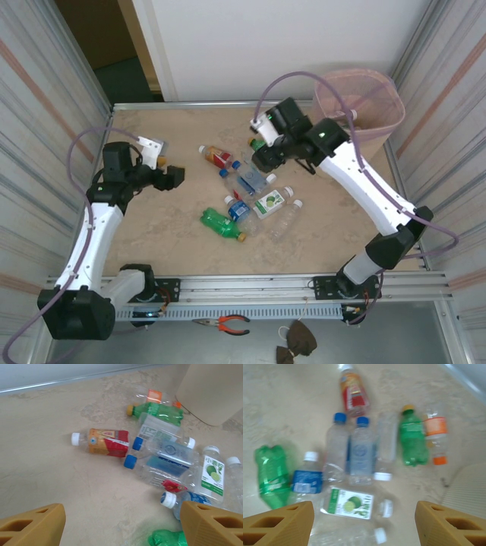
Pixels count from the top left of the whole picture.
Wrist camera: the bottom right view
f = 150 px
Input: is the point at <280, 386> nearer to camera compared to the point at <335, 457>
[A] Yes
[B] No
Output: B
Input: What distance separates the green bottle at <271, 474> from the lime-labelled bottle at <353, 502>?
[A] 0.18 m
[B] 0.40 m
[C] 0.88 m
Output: A
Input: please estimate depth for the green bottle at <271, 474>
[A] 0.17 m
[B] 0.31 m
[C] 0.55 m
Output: B
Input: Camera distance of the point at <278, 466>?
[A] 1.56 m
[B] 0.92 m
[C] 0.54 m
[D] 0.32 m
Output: D
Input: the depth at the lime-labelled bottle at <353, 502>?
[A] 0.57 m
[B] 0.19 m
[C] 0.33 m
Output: C
